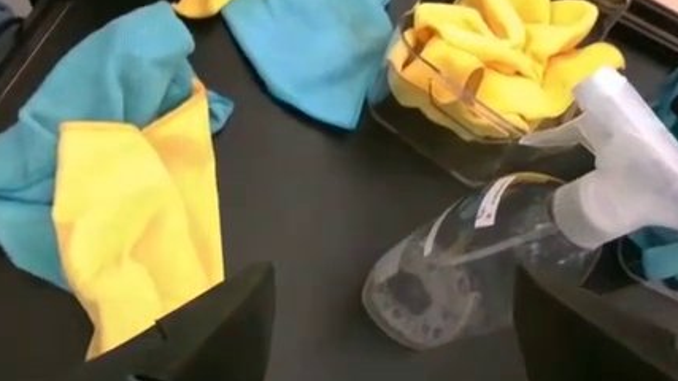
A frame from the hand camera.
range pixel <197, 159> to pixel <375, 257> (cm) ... 16.0
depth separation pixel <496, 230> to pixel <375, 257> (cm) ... 16.0
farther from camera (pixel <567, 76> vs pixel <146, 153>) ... pixel <567, 76>
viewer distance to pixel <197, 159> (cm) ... 37.8
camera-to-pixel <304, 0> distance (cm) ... 48.1
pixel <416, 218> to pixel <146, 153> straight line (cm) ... 22.6
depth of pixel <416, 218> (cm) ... 44.8
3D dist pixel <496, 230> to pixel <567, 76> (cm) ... 26.7
